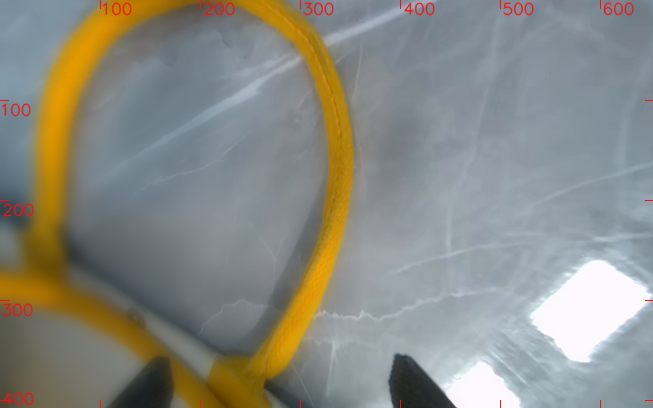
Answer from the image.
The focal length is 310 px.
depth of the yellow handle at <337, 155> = 13.4 cm
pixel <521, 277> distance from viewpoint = 13.4 cm
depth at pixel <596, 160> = 12.3 cm
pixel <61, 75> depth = 14.2 cm
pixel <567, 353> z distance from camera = 13.7 cm
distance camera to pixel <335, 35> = 13.0 cm
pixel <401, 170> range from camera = 13.5 cm
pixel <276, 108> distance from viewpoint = 14.0 cm
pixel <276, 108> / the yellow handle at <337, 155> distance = 3.5 cm
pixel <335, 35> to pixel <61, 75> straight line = 14.0 cm
